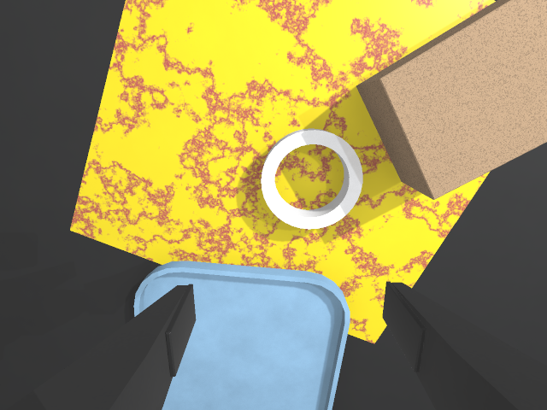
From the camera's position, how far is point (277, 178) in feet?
1.066

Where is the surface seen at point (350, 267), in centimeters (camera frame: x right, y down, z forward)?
(9.3, 7.6, 35.8)

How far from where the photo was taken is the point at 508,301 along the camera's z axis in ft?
1.217

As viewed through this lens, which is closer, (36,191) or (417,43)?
(417,43)

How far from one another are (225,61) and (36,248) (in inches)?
12.18

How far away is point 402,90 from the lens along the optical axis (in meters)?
0.230

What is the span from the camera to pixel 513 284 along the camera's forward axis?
0.363 meters

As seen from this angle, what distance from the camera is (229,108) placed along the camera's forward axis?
30.3 cm

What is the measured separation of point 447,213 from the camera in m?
0.336

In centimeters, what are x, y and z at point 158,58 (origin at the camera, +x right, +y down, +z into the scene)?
(-11.2, -14.3, 28.9)

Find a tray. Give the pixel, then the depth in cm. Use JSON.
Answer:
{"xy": [255, 336], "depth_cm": 38.6}

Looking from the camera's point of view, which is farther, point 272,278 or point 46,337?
point 46,337

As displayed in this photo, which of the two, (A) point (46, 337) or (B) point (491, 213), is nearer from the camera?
(B) point (491, 213)

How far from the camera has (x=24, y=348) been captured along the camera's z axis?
0.399 m

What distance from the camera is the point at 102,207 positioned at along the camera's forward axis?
0.337 metres

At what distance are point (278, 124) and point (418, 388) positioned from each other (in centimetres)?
40.8

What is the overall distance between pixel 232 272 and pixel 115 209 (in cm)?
15.0

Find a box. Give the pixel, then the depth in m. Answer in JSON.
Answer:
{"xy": [465, 98], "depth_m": 0.231}

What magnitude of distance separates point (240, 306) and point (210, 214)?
12.4 centimetres
